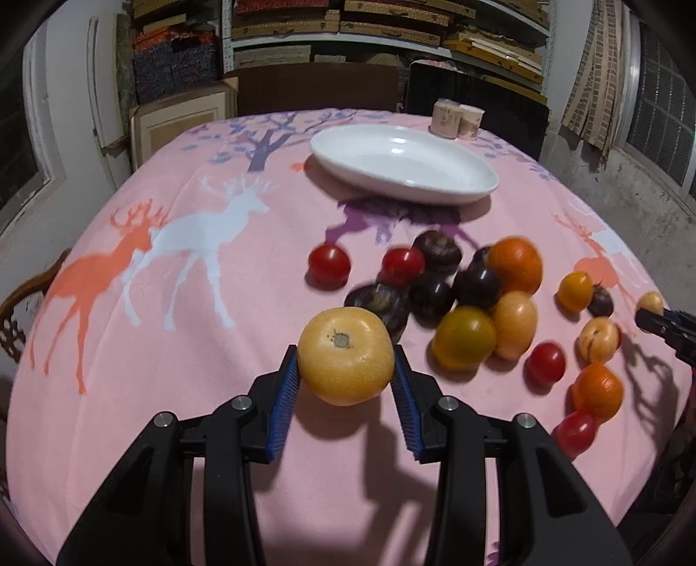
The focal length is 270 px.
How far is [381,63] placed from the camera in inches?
41.73

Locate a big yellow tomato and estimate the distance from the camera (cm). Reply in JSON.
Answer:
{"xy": [345, 355], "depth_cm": 10.2}

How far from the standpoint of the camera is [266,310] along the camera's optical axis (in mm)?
173

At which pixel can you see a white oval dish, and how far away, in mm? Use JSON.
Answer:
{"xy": [403, 163], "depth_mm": 351}

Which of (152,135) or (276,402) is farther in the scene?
(152,135)

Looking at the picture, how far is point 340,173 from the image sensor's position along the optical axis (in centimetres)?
26.5

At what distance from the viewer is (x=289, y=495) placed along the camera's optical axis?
0.319 feet

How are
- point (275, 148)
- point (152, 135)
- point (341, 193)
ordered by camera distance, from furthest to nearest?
point (152, 135), point (275, 148), point (341, 193)

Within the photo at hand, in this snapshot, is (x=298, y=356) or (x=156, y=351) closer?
(x=298, y=356)

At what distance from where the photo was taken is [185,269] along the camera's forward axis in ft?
0.62

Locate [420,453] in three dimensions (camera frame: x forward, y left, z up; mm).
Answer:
(61, -21, -45)

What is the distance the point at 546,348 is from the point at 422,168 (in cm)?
29.9

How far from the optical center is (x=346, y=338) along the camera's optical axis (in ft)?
0.35

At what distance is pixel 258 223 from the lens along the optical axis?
243 mm

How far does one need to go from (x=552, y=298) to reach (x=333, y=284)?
0.21 m

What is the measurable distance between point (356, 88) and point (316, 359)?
1.44 meters

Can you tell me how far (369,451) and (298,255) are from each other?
0.504ft

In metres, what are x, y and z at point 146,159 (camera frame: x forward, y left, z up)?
(1.048, 1.084, 0.699)

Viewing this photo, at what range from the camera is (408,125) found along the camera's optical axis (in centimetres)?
54.4
